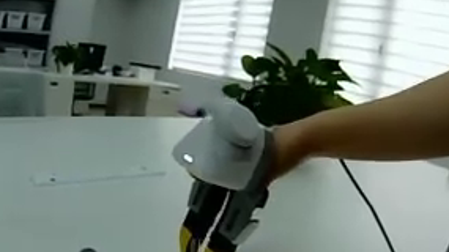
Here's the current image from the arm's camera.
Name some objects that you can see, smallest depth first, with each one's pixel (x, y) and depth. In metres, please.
- green potted plant: [281, 90], 0.976 m
- green potted plant: [66, 55], 3.356 m
- white storage box: [14, 19], 4.174 m
- white storage box: [35, 21], 4.428 m

